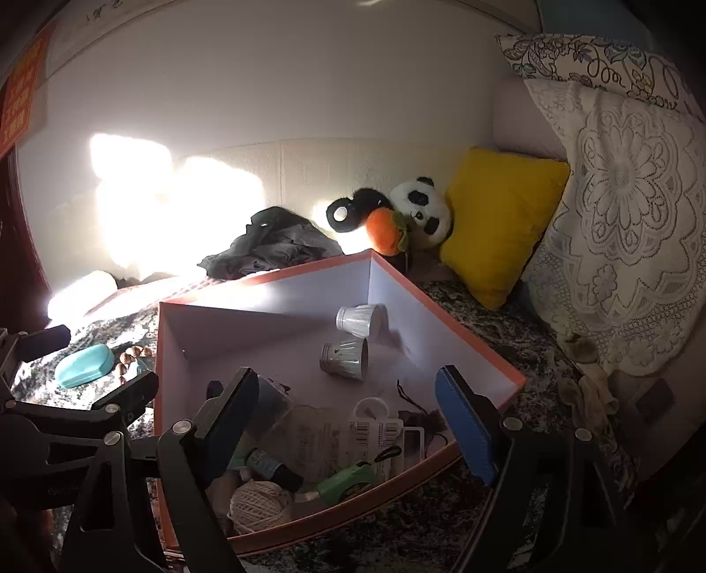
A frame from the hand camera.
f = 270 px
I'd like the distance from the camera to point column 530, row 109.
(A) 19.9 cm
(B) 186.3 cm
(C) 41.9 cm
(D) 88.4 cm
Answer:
(C)
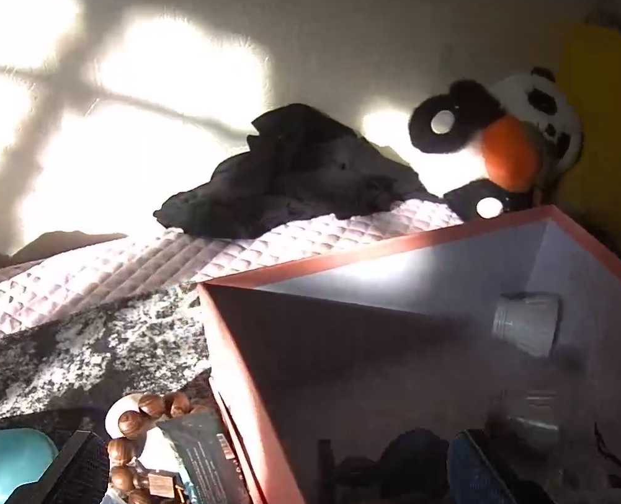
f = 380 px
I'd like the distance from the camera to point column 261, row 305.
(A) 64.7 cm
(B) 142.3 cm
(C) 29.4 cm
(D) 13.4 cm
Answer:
(C)
